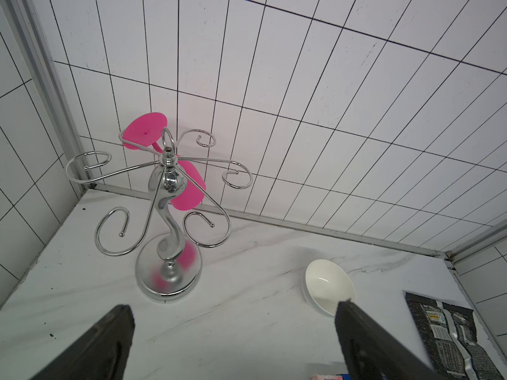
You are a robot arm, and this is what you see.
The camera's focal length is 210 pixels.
[request] From the wrist camera view, how far is the chrome stand at (170, 262) from the fingertips?
[reply] Around 39.4 centimetres to the chrome stand at (170, 262).
